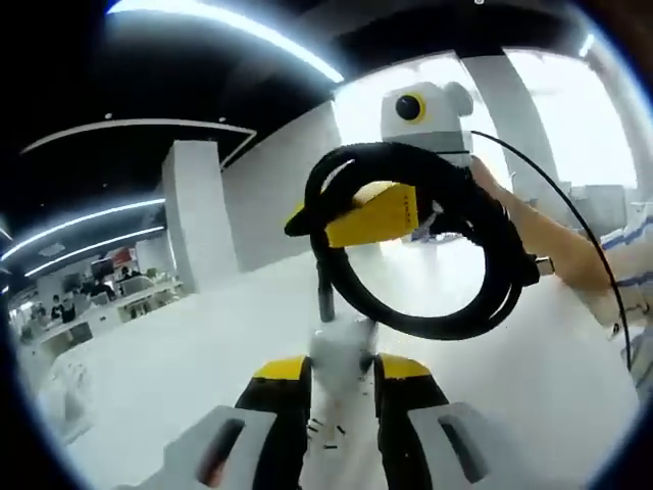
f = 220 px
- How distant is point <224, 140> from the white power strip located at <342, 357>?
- 345 cm
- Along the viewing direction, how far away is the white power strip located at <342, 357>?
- 11 cm
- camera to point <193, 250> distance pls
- 219 cm
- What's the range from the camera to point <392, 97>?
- 14 cm
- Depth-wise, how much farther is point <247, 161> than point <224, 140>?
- 47 cm
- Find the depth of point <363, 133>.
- 215 cm
